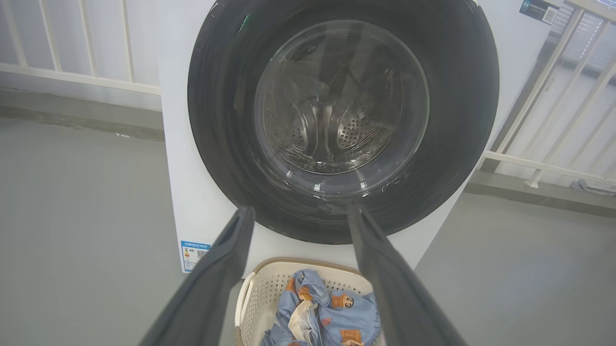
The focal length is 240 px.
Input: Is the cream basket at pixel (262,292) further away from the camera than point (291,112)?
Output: Yes.
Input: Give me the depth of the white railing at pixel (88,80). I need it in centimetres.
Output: It's about 105.9 centimetres away.
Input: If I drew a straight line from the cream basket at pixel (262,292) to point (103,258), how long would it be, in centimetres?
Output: Roughly 42.2 centimetres in a straight line.
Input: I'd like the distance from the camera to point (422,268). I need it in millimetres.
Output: Approximately 753 millimetres.
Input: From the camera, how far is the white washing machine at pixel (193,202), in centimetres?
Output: Somewhere near 47.3 centimetres.
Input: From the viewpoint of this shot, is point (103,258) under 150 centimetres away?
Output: Yes.
